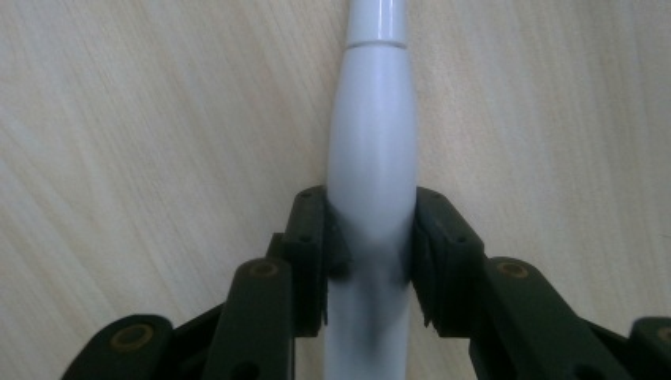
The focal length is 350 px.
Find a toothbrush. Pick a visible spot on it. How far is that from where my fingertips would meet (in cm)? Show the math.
Where the fingertips would meet: at (362, 210), depth ≈ 11.2 cm
Toothbrush: at (371, 182), depth ≈ 8.2 cm
Ahead = object depth - fingertip depth = 8.2 - 11.2 = -3.0 cm
Right of the fingertips ≈ 0.0 cm
Down from the fingertips ≈ -0.8 cm
Distance = √(ahead² + right² + down²) = √((-3.0)² + 0.0² + (-0.8)²) = 3.1 cm
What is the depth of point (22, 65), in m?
0.102
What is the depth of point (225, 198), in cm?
11.2
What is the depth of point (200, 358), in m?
0.062
